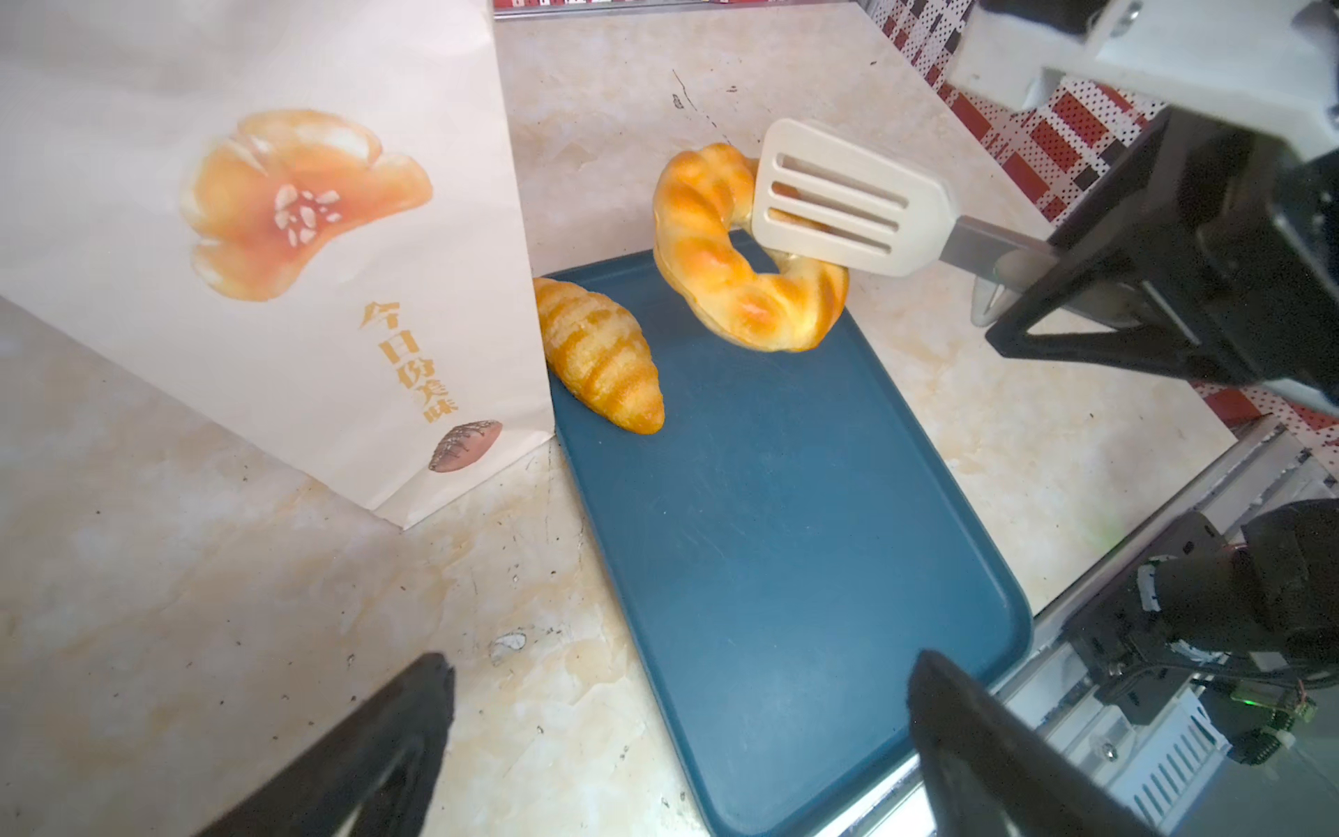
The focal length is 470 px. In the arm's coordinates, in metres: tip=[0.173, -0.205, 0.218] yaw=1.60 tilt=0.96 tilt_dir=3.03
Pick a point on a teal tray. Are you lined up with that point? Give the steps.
Teal tray: at (783, 508)
Going straight down, the gripper lands at: (604, 681)
Error right in the picture ~ 0.120 m
Error up in the picture ~ 0.101 m
Picture right, in the arm's axes = (cos(yaw), sin(yaw)) = (cos(1.60), sin(1.60)) = (-0.029, 1.000)
Picture up, in the arm's axes = (-sin(yaw), cos(yaw)) = (-1.000, -0.029)
Move = error right * picture right + error up * picture up = 0.120 * (-0.029, 1.000) + 0.101 * (-1.000, -0.029) = (-0.104, 0.117) m
New position = tip + move = (0.173, -0.205) + (-0.104, 0.117) = (0.069, -0.088) m
Distance to move = sqrt((-0.104)**2 + 0.117**2) = 0.157 m
Lined up (within 0.02 m)? 0.157 >= 0.02, so no
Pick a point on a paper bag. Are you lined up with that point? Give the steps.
Paper bag: at (290, 326)
Going straight down, the gripper lands at: (604, 681)
Error right in the picture ~ -0.110 m
Error up in the picture ~ 0.088 m
Picture right, in the arm's axes = (cos(yaw), sin(yaw)) = (cos(1.60), sin(1.60)) = (-0.029, 1.000)
Picture up, in the arm's axes = (-sin(yaw), cos(yaw)) = (-1.000, -0.029)
Move = error right * picture right + error up * picture up = -0.110 * (-0.029, 1.000) + 0.088 * (-1.000, -0.029) = (-0.085, -0.113) m
New position = tip + move = (0.173, -0.205) + (-0.085, -0.113) = (0.088, -0.318) m
Distance to move = sqrt((-0.085)**2 + (-0.113)**2) = 0.141 m
Lined up (within 0.02 m)? 0.141 >= 0.02, so no
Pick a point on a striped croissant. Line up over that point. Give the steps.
Striped croissant: at (602, 354)
Going straight down, the gripper lands at: (604, 681)
Error right in the picture ~ -0.016 m
Error up in the picture ~ 0.178 m
Picture right, in the arm's axes = (cos(yaw), sin(yaw)) = (cos(1.60), sin(1.60)) = (-0.029, 1.000)
Picture up, in the arm's axes = (-sin(yaw), cos(yaw)) = (-1.000, -0.029)
Move = error right * picture right + error up * picture up = -0.016 * (-0.029, 1.000) + 0.178 * (-1.000, -0.029) = (-0.178, -0.021) m
New position = tip + move = (0.173, -0.205) + (-0.178, -0.021) = (-0.005, -0.226) m
Distance to move = sqrt((-0.178)**2 + (-0.021)**2) = 0.179 m
Lined up already (within 0.02 m)? 0.179 >= 0.02, so no
